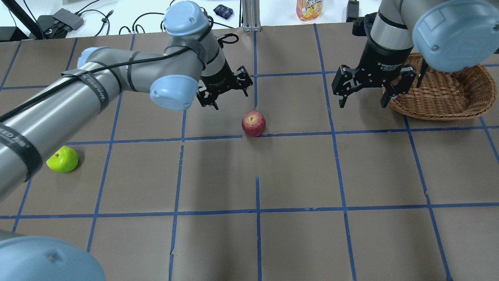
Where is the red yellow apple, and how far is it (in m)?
(253, 122), 0.830 m
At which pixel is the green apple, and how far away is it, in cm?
(65, 159), 81.9 cm
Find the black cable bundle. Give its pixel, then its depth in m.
(137, 26), 1.187 m
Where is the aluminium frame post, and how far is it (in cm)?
(251, 8), 97.4 cm
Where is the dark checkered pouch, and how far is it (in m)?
(225, 12), 1.210 m
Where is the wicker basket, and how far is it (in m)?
(440, 95), 0.891 m
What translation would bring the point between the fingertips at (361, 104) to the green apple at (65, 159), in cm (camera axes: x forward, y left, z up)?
21.1, 80.4, -13.9
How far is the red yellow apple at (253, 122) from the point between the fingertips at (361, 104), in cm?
32.8
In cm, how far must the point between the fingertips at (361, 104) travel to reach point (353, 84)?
7.4
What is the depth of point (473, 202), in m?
0.768
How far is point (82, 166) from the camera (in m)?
0.872
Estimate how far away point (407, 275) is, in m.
0.699
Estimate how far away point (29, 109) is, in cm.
35.3
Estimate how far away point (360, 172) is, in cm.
81.7
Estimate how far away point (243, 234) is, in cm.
76.4
